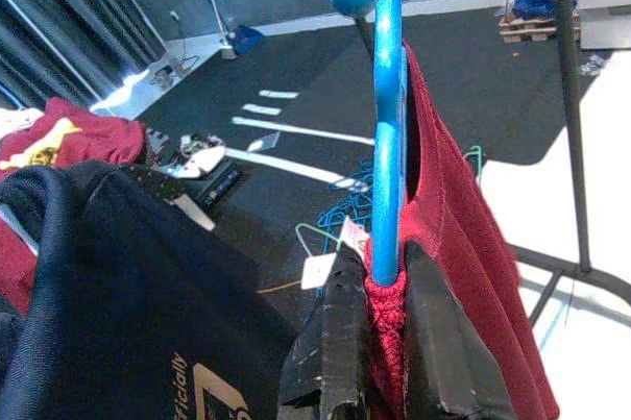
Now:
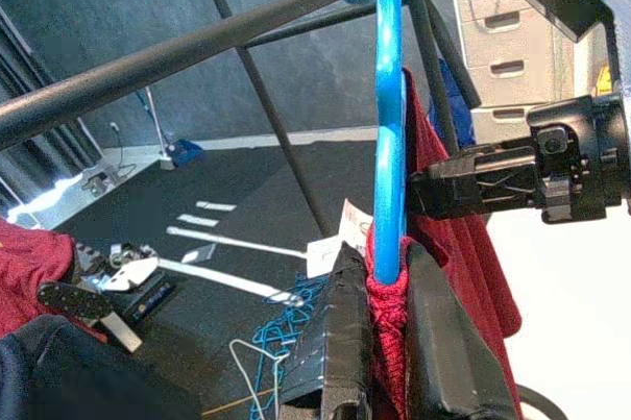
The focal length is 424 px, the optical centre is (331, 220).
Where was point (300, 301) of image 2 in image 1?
[365, 187]
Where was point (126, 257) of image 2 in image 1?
[196, 147]
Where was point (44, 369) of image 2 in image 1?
[96, 207]
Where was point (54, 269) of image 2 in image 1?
[128, 151]
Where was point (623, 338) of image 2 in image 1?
out of view
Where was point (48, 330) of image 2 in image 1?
[99, 173]
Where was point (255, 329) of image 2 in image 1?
[319, 214]
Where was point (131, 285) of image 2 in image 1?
[202, 172]
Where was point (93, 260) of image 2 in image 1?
[163, 143]
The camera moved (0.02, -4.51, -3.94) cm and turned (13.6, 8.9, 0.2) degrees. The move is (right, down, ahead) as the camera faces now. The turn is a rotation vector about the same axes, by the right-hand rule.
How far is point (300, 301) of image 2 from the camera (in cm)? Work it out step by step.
Same point in image 1: (365, 187)
Lens distortion: small
Corrected for the turn = (365, 187) rotated by (-13.6, -8.9, -0.2) degrees = (299, 288)
Shift in y = 288 - 301 = -13 px
Pixels from centre = 288 - 220 = 68 px
Depth = (focal length × move down - pixels from centre × move ahead) / shift = (424 × (-4.51) - 68 × (-3.94)) / (-13) = (-1912.24 - (-267.92)) / (-13) = -1644.32 / (-13) = 126.5 cm
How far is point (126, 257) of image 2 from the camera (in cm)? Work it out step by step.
Same point in image 1: (196, 147)
Lens distortion: small
Corrected for the turn = (196, 147) rotated by (-13.6, -8.9, -0.2) degrees = (121, 248)
Shift in y = 248 - 257 = -9 px, too small to triangulate
Estimated depth ≈ 168.6 cm
